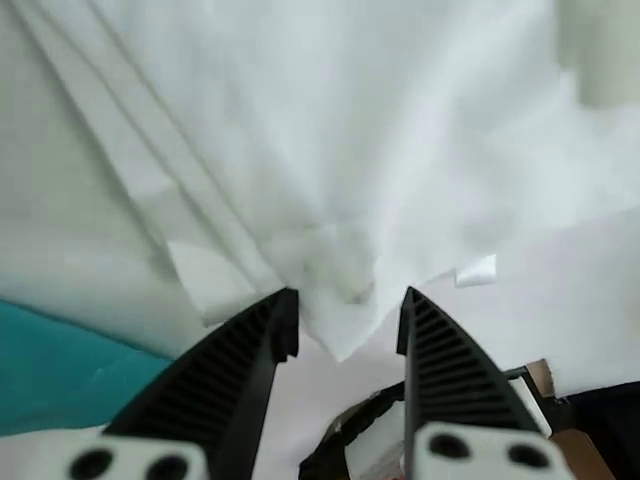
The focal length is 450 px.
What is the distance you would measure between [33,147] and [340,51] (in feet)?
0.236

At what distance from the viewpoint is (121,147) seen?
105 mm

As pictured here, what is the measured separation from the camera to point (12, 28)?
0.278 feet

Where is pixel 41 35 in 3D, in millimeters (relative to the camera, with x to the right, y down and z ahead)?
(-53, -40, 86)

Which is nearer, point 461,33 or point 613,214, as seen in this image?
point 461,33

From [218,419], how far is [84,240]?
0.213 ft

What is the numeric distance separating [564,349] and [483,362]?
0.136 meters

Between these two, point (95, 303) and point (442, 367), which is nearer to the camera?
point (442, 367)

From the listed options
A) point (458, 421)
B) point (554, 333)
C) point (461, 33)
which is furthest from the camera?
point (554, 333)

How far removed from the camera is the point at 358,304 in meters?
0.153

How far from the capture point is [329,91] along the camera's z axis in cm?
10.8

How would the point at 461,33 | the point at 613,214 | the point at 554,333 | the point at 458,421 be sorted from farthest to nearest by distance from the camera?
the point at 554,333 > the point at 613,214 > the point at 461,33 > the point at 458,421

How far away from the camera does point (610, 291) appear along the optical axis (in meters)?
0.183

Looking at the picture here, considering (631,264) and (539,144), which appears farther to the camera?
(631,264)

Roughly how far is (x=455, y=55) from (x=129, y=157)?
8.1 centimetres

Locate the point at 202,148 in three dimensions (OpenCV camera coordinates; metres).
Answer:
(-0.029, -0.023, 0.110)

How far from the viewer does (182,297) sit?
0.460 feet

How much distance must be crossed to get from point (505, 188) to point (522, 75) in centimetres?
3.3

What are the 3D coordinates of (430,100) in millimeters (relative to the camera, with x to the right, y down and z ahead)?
(28, -36, 115)

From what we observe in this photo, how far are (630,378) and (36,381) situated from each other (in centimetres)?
27.7

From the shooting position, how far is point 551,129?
129 mm

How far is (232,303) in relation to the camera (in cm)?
14.6

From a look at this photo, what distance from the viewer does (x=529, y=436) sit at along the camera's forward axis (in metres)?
0.078
